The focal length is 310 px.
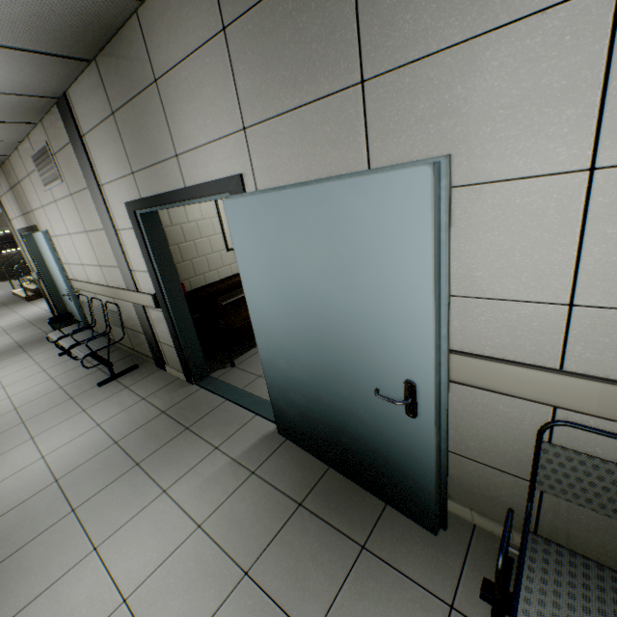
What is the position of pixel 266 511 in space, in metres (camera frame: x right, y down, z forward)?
(-0.29, 1.42, 2.16)

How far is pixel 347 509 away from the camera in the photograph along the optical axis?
2082 mm

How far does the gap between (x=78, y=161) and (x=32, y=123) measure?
107 cm

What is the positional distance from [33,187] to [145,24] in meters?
4.53

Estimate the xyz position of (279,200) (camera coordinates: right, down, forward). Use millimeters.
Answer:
(-163, -600, 1706)

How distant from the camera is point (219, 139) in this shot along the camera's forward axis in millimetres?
2035

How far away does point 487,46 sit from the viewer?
1.07 m

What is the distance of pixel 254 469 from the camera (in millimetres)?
2512

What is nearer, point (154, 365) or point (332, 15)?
point (332, 15)

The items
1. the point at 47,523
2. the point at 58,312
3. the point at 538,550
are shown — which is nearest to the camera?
the point at 538,550

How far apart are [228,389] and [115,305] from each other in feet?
8.22

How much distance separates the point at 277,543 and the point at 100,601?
3.45ft

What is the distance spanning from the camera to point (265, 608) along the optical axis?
1649mm

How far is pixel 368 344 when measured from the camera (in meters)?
1.64

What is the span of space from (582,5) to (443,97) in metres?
0.41

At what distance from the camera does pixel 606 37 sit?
2.97ft

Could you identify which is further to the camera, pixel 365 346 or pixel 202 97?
pixel 202 97

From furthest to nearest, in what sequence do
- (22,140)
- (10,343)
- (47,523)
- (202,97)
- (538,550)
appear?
(10,343), (22,140), (47,523), (202,97), (538,550)

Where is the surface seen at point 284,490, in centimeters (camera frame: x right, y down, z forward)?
(-18, 135, 229)

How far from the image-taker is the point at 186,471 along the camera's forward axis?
8.50ft

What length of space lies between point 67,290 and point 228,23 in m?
5.27

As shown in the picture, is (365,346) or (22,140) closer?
(365,346)

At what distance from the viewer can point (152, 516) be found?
88.9 inches
